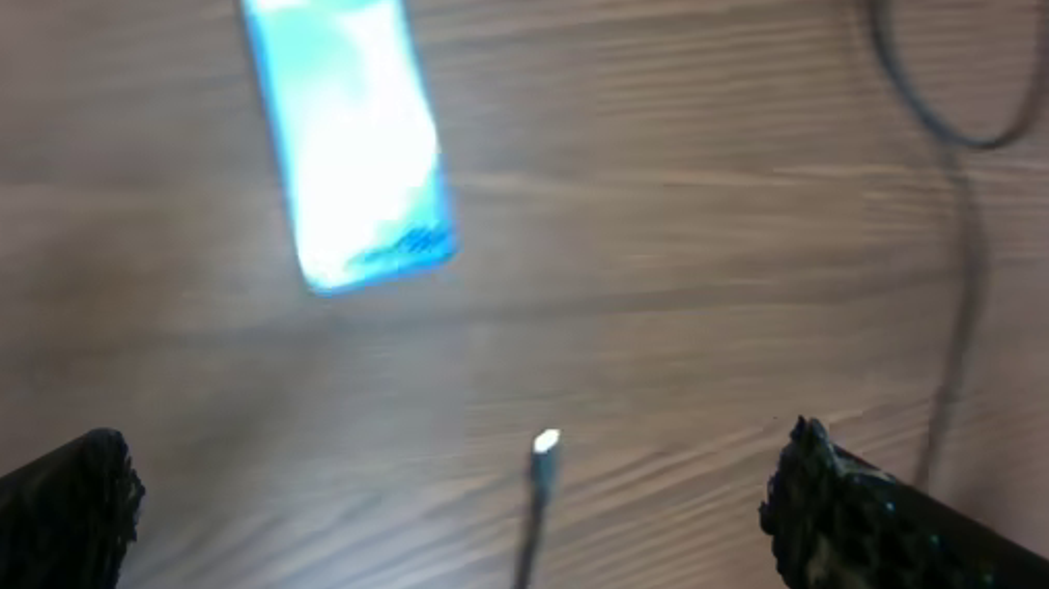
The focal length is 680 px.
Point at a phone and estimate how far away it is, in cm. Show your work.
Position in the image: (324, 11)
Endpoints: (276, 139), (428, 104)
Size in the image = sqrt((428 - 276)**2 + (139 - 104)**2) = 156 px
Actual size ~ 7.9 cm
Distance = focal length * actual size / size in the image = 680 * 7.9 / 156 = 34.4 cm
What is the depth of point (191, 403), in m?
0.320
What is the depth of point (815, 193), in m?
0.438
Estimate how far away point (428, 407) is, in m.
0.355
